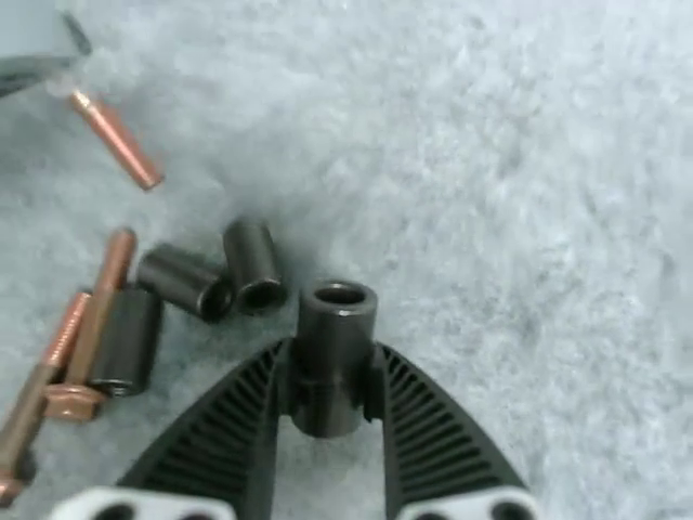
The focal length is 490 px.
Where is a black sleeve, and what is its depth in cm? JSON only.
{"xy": [336, 316], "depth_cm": 11.2}
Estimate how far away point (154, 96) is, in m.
0.240
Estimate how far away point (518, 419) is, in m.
0.169
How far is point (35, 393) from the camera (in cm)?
17.1
